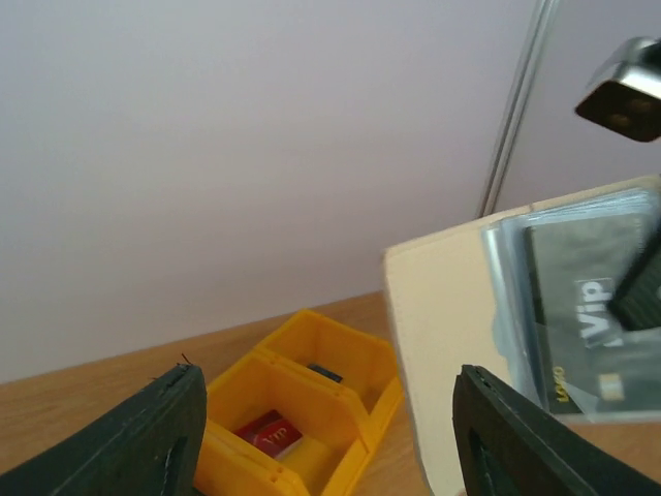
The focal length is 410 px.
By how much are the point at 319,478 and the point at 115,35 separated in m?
0.517

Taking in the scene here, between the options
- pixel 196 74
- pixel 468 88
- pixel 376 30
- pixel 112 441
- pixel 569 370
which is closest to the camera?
pixel 112 441

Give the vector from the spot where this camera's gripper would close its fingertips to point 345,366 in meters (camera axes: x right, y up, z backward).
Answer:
(0.025, -0.139, -0.482)

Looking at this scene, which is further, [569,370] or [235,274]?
[235,274]

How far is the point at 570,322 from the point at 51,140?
1.619 feet

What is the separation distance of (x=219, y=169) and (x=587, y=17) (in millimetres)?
675

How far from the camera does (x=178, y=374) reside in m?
0.083

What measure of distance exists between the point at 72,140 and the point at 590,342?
49.6 centimetres

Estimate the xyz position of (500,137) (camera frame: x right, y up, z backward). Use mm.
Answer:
(358, 221, -832)

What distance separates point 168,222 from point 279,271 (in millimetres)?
202

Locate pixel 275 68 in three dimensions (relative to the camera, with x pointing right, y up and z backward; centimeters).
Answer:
(-6.8, 22.9, -52.4)

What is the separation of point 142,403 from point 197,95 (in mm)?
481

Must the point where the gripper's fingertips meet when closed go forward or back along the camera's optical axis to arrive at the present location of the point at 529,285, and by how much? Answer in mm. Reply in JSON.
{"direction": "forward", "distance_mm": 89}

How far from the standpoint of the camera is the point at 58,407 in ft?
1.568

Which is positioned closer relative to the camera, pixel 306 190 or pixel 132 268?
pixel 132 268

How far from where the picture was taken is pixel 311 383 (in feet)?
1.503

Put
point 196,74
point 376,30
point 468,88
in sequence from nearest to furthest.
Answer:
point 196,74, point 376,30, point 468,88

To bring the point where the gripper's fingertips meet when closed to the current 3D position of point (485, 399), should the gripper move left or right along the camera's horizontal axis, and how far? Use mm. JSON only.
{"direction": "right", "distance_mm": 29}

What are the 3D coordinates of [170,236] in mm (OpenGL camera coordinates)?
(-210, 12, -542)

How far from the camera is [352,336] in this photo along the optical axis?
55.7cm

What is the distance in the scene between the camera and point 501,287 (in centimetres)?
18.2

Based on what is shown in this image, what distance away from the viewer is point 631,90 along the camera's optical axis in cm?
18.2

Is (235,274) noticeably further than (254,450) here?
Yes

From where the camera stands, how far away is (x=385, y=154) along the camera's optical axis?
0.689 m

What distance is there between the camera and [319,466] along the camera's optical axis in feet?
1.466

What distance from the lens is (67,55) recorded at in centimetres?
40.3

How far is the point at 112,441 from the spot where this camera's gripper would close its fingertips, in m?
0.048
